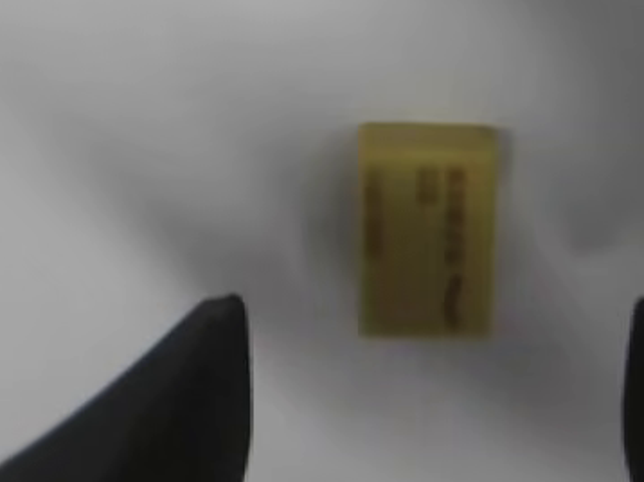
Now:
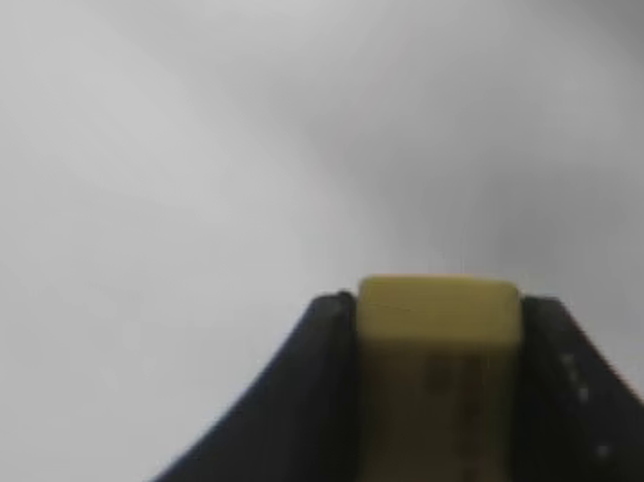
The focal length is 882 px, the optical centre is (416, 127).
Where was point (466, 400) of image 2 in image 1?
moved
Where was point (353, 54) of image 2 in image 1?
out of view
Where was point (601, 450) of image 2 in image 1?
on the gripper
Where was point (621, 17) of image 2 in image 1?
out of view
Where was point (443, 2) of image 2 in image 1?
out of view
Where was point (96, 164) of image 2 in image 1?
out of view
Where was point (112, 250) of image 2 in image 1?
out of view
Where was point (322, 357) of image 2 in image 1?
on the gripper
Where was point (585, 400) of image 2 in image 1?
on the gripper
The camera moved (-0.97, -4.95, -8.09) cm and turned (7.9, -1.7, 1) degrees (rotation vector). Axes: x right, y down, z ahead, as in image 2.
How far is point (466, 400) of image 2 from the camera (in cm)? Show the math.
Match in image 1: it moved, so can't triangulate
Depth by eye ≈ 10.8 cm
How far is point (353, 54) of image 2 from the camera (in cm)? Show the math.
Match in image 1: out of view, so can't triangulate
Depth by eye ≈ 20.0 cm
